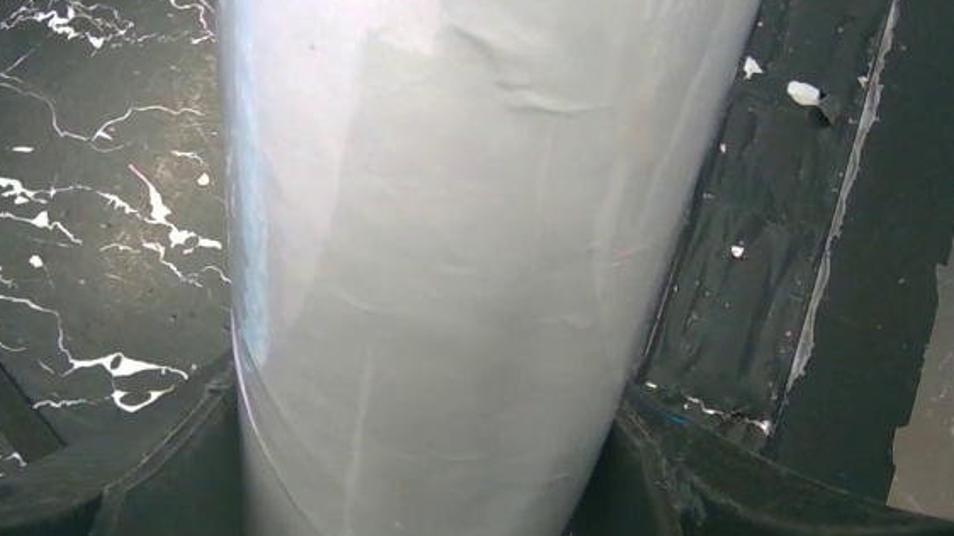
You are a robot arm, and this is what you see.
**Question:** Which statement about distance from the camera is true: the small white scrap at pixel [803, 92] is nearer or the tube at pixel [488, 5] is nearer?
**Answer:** the tube is nearer

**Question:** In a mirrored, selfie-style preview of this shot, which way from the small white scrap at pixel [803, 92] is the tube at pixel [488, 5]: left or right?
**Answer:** right

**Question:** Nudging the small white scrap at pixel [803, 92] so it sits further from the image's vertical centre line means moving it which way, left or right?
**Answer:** right

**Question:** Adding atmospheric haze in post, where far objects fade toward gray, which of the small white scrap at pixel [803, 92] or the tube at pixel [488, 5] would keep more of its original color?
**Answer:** the tube

